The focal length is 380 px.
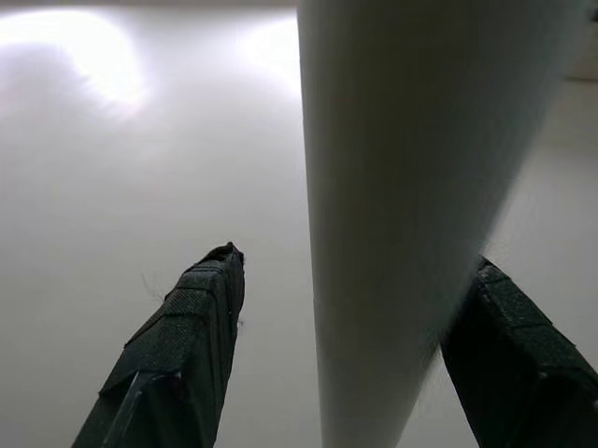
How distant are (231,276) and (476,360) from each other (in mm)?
54

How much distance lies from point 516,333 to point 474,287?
0.011 metres

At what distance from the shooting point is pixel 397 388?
85 mm

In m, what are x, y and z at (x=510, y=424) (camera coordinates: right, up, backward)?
(0.036, -0.035, -0.064)

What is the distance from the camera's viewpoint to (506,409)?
65 mm

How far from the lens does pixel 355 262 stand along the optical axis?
69 millimetres

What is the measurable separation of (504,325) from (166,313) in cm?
6.2

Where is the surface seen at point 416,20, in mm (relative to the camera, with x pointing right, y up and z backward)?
(18, 31, -59)

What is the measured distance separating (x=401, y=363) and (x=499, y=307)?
0.023 m

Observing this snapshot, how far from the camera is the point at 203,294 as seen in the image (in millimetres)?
75

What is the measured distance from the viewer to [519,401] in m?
0.062

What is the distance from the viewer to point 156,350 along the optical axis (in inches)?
2.51

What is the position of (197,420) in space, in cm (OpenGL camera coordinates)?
(-1.7, -3.4, -6.5)

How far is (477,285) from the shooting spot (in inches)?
2.90

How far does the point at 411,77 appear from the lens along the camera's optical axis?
6.2 centimetres

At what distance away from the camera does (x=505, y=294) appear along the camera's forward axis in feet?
0.241
